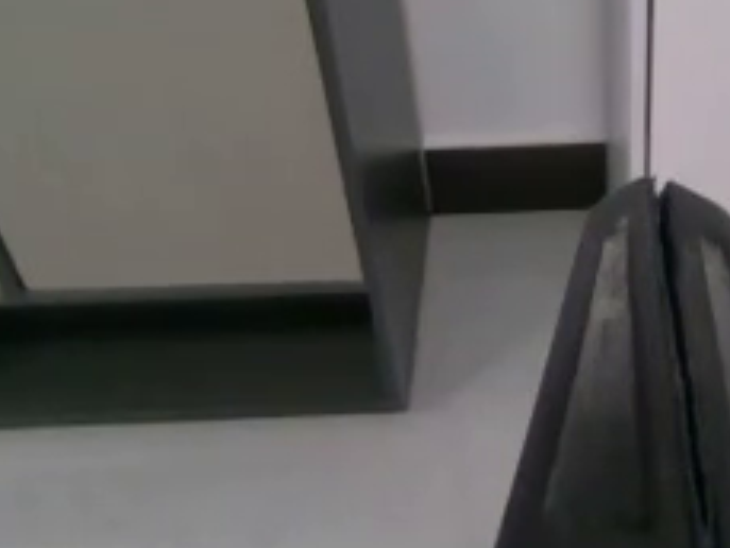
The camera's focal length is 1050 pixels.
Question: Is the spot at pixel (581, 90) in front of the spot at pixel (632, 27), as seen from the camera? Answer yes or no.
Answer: No

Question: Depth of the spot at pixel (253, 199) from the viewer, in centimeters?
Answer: 69.1

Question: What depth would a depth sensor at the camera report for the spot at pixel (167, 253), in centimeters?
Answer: 72.9

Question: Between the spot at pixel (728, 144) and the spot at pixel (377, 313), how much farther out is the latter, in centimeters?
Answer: 12.1

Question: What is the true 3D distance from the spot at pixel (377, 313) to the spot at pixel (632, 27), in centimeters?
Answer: 27.3

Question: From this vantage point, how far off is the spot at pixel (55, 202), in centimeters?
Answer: 71.4

